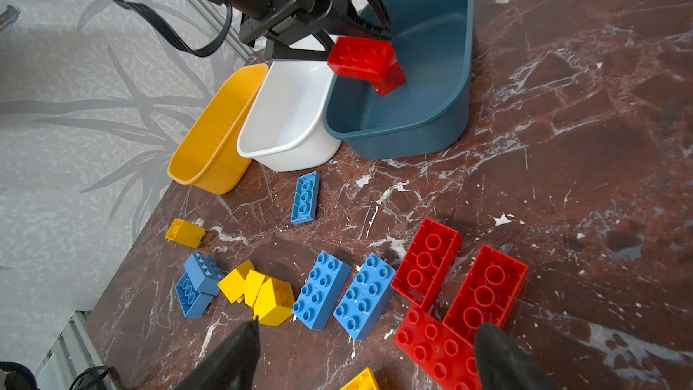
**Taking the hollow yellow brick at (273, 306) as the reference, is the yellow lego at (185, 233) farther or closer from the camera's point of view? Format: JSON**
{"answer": "farther"}

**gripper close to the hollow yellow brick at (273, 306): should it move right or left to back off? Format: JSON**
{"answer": "right"}

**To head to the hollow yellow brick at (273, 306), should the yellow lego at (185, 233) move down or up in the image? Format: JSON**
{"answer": "down"}

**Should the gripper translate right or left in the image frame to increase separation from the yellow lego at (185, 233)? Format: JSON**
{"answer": "right"}

